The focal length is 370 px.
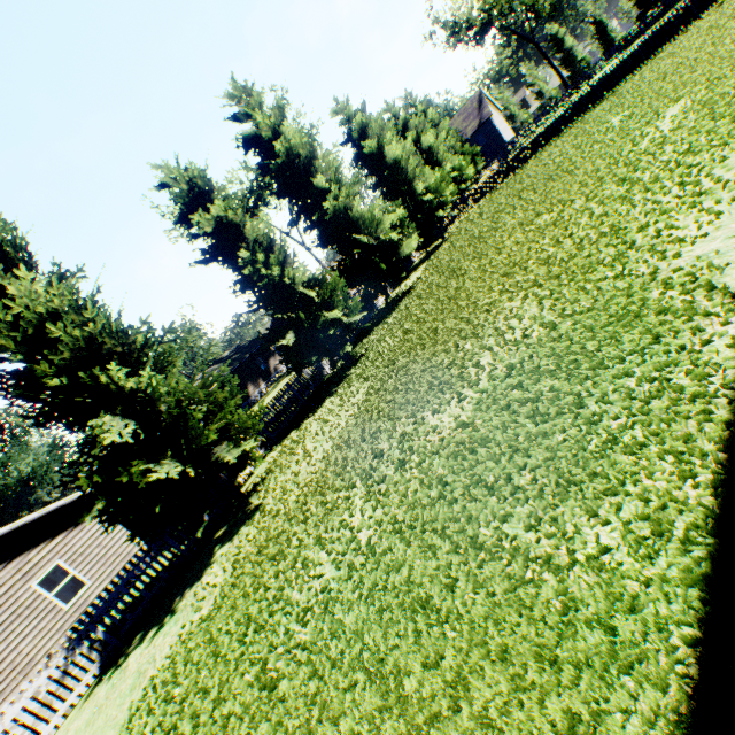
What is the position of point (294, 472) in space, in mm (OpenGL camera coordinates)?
(-1995, -2875, -10055)

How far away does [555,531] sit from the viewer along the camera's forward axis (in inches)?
125

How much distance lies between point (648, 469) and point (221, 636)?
6.49m

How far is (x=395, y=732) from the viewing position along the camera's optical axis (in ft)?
9.29

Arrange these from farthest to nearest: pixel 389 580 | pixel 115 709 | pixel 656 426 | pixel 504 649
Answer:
pixel 115 709, pixel 389 580, pixel 656 426, pixel 504 649

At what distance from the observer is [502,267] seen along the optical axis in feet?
34.8

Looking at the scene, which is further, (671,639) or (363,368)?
(363,368)

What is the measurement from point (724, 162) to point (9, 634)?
77.3 feet

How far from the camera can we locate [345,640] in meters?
3.96

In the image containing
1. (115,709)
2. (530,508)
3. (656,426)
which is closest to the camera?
(656,426)

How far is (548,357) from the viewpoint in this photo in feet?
17.5

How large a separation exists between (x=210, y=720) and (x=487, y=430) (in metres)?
5.13

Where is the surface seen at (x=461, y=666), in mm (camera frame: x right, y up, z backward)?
(735, -2348, -2885)

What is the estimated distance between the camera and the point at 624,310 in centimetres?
485

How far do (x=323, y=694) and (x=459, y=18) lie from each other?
7133 centimetres

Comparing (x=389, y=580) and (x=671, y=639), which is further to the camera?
(x=389, y=580)

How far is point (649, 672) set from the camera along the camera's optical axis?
6.98 ft

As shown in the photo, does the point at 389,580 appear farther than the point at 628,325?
No

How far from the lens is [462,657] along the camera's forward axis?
9.44 ft

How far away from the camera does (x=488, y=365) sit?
646 cm

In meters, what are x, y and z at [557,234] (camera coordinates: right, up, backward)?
(4.83, 3.37, -9.34)

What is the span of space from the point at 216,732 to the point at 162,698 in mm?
2251

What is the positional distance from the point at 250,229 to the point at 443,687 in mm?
15160
